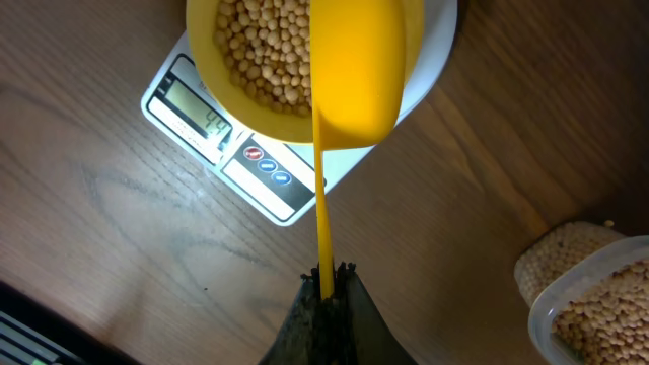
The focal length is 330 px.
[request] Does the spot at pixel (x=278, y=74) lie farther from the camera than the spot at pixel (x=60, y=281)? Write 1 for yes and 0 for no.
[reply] 0
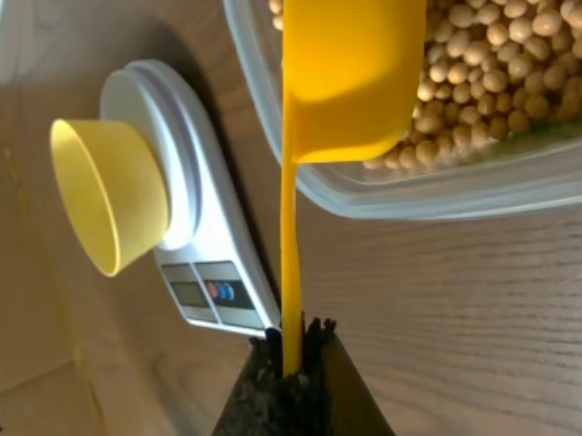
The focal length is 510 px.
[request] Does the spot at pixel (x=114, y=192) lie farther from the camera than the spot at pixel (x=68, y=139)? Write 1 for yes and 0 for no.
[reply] 0
